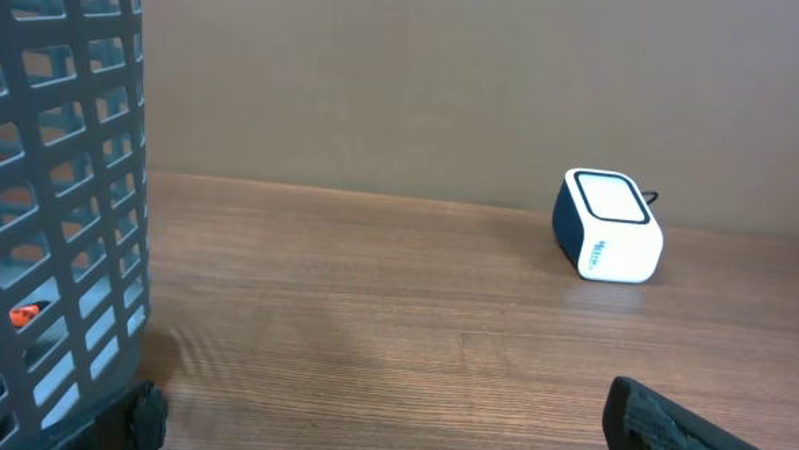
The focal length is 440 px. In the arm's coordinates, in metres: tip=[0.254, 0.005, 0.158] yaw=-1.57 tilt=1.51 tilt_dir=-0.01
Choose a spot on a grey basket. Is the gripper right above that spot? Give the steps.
Grey basket: pixel (18, 242)
Where the gripper would land: below the image
Error right in the image ≈ -0.138 m
Error up in the image ≈ 0.078 m
Image right, in the arm's axes = (cos(yaw), sin(yaw)) = (cos(-1.57), sin(-1.57)) = (0.001, -1.000)
Image up, in the arm's axes = (-sin(yaw), cos(yaw)) = (1.000, 0.001)
Move = error right × image right + error up × image up = -0.138 × (0.001, -1.000) + 0.078 × (1.000, 0.001) = (0.078, 0.138) m
Goal = tip + move = (0.254, 0.005) + (0.078, 0.138) = (0.332, 0.143) m
Distance to move = √(0.078² + 0.138²) = 0.159 m
Lined up (within 0.02 m)? 0.159 ≥ 0.02, so no
